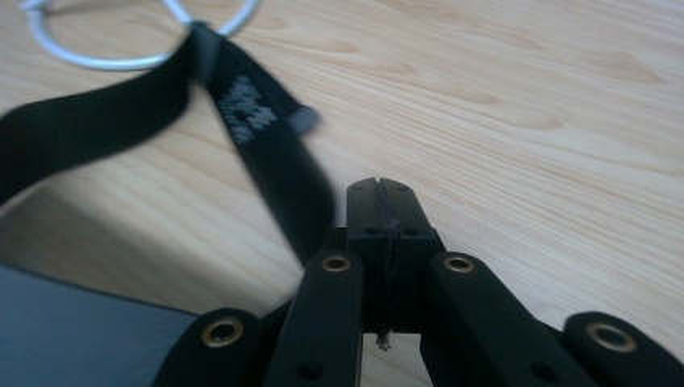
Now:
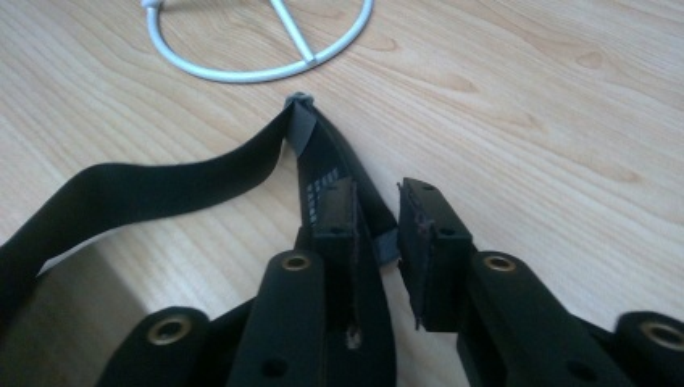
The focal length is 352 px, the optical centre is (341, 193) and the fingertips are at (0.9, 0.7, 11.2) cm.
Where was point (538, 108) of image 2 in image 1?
[410, 58]
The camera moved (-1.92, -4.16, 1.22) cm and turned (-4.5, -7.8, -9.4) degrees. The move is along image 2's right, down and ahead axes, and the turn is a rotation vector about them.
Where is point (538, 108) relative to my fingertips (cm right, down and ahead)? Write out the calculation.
Same point in image 1: (410, 58)
Lens distortion: small
Corrected for the turn = (410, 58) rotated by (4.5, 7.8, 9.4) degrees = (490, 37)
Disparity in y = 37 - 108 = -71 px
Pixels from centre = 37 - 193 = -156 px
Depth = (focal length × move down - pixels from centre × move ahead) / disparity = (352 × (-4.16) - (-156) × 1.22) / (-71) = (-1464.32 - (-190.32)) / (-71) = -1274 / (-71) = 17.9 cm
Right of the camera = (x - centre x) × depth / focal length = (538 - 341) × 17.9 / 352 = 10.0 cm
Down from the camera = (y - centre y) × depth / focal length = (108 - 193) × 17.9 / 352 = -4.3 cm
Offset = (right, down, depth) - fingertips = (10.0, -4.3, 17.9) - (0.9, 0.7, 11.2) = (9.1, -5.0, 6.7) cm
If I closed now, would that point be between the fingertips? no
